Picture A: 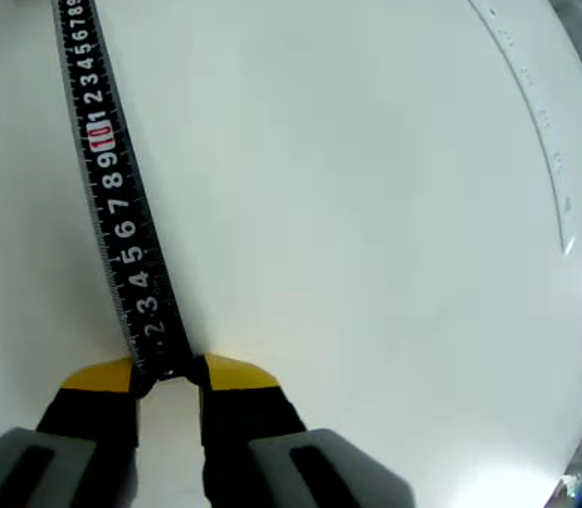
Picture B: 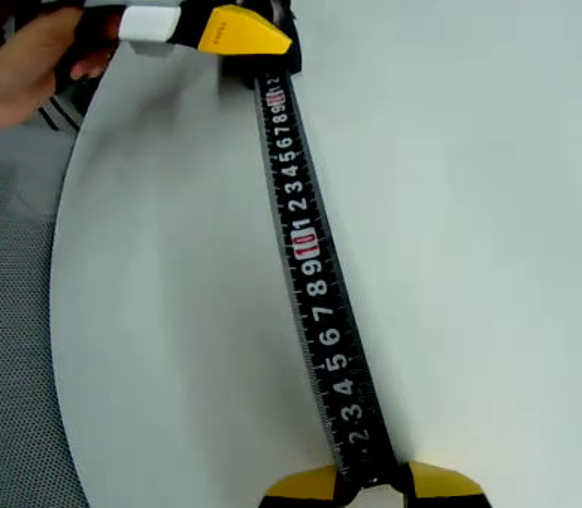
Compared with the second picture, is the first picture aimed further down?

Yes

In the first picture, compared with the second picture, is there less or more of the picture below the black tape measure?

More

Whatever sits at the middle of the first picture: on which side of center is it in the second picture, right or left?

Right

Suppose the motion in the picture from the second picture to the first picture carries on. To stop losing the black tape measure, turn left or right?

Left

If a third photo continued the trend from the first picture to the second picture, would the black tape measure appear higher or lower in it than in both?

Lower

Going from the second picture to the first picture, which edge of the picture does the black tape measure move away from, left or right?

Right

